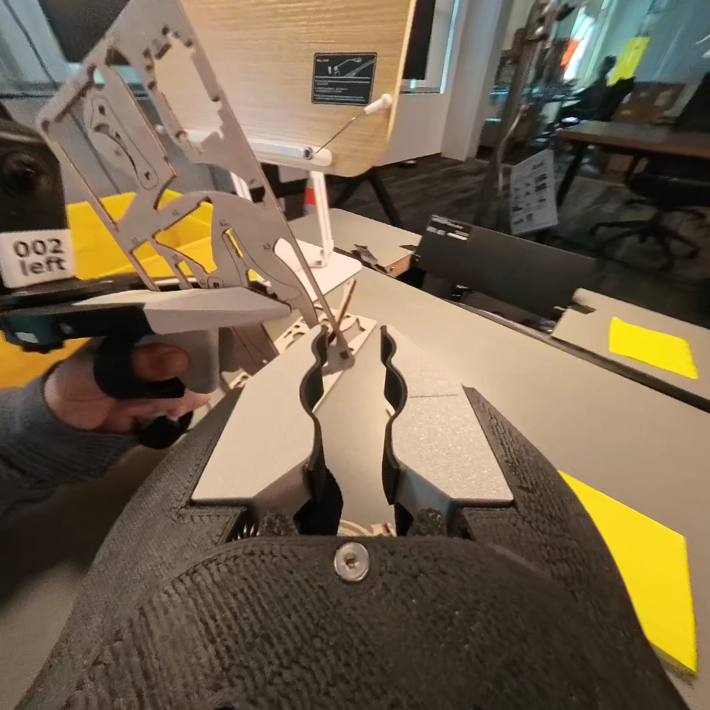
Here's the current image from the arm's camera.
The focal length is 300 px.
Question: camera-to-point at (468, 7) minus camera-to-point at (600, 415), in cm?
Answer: ~335cm.

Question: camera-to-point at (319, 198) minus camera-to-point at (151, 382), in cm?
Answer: ~23cm.

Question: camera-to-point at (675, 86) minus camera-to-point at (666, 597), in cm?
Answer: ~355cm.

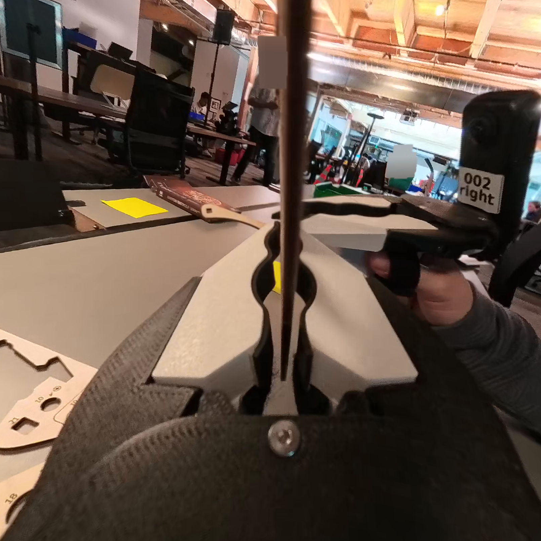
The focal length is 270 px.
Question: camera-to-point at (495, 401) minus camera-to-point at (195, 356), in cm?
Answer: ~17cm.

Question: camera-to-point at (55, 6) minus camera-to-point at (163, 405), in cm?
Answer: ~134cm.

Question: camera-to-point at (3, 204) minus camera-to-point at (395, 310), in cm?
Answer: ~29cm.

